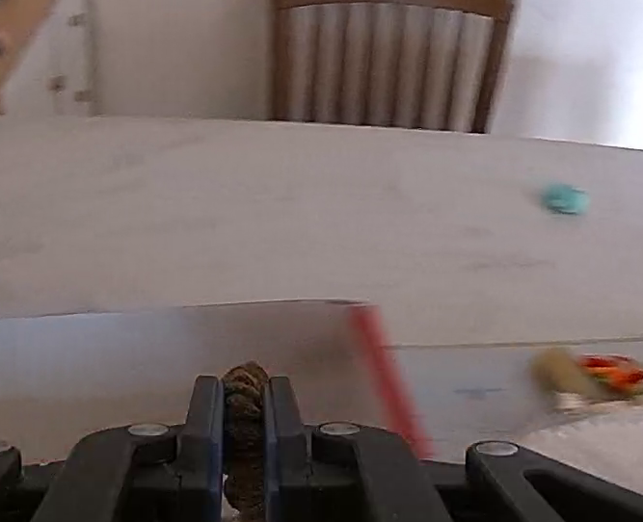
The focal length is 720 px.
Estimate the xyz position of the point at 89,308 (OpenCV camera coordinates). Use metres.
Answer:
(-0.152, 0.032, 0.458)

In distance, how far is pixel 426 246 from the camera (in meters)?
0.553

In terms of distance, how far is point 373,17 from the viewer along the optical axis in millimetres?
1240

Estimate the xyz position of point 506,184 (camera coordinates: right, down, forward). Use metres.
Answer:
(0.169, -0.068, 0.641)

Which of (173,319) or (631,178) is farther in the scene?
(631,178)

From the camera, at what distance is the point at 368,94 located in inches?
51.80

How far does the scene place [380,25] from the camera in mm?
1249

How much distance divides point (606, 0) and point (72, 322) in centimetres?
136.2

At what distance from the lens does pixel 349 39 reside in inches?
49.11

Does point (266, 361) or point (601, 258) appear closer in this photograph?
point (266, 361)

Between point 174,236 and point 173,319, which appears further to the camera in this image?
point 174,236

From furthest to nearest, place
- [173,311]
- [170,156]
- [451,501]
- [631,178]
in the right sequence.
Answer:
[631,178], [170,156], [173,311], [451,501]

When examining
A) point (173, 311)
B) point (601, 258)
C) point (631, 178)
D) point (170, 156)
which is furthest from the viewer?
point (631, 178)

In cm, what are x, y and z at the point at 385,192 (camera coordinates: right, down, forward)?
(5.4, -5.8, 60.9)

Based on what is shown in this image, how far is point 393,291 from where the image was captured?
0.505 m

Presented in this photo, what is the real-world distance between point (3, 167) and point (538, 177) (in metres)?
0.489

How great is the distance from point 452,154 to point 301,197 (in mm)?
173

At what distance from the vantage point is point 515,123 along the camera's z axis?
1.471m

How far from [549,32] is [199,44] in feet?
2.289

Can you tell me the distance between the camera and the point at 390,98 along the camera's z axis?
1.330m

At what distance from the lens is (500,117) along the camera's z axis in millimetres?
1457

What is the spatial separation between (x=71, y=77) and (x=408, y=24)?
1.969 ft

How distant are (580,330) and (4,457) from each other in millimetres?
463
